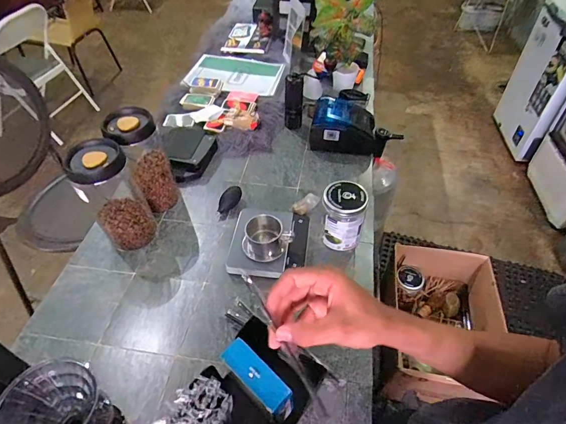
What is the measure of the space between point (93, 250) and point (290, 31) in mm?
1036

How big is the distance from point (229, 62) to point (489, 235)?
1.853 meters

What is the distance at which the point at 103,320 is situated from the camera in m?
0.690

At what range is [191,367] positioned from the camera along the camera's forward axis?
2.054 feet

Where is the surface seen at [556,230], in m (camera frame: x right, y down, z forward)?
(1.742, 0.119, 2.230)

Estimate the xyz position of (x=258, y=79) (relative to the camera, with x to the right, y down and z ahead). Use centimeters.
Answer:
(-8.6, -48.4, 132.4)

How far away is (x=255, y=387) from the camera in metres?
0.494

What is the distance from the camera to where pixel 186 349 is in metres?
0.651

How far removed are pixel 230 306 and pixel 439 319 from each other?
0.859 m

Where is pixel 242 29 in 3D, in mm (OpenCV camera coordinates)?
(-168, -777, 1541)

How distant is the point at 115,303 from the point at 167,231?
0.190 m

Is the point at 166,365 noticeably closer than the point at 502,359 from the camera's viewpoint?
No

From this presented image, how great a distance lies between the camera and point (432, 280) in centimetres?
125.7

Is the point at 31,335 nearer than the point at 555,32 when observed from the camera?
Yes

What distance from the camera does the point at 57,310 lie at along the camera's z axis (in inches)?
27.94

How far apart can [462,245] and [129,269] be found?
77.48 inches

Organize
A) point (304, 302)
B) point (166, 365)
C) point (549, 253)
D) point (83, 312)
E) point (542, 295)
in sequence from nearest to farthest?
point (304, 302), point (166, 365), point (83, 312), point (542, 295), point (549, 253)

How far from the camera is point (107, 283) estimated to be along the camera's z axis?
2.454 ft

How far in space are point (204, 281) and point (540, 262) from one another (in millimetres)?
2064

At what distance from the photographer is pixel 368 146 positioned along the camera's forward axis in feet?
3.310

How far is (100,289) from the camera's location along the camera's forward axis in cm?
73.9

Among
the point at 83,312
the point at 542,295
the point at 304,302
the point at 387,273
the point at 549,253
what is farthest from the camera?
the point at 549,253

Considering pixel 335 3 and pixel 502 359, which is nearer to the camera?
pixel 502 359
